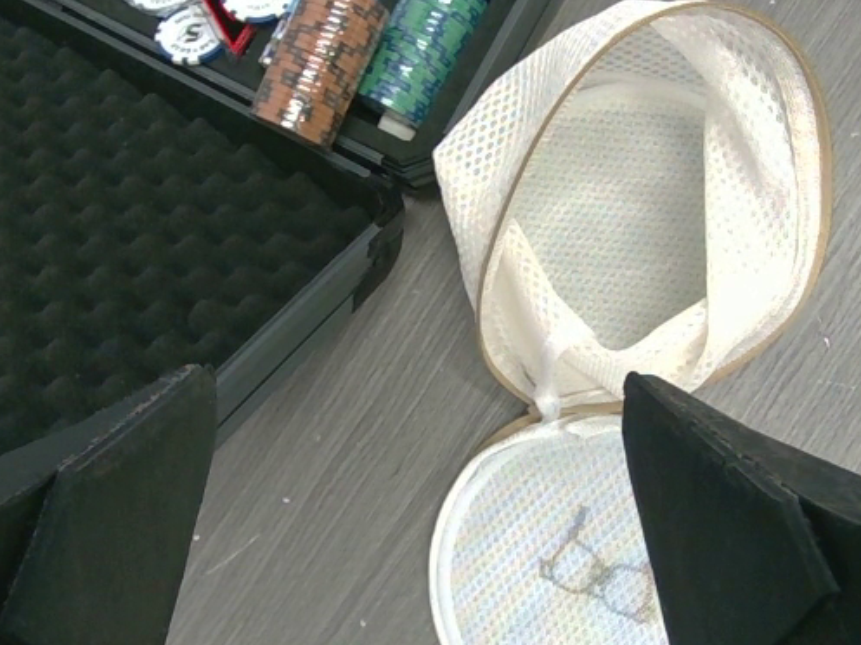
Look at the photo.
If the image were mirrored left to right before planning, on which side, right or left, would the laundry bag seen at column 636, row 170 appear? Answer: left
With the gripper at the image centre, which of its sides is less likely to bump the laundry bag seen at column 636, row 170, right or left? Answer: left
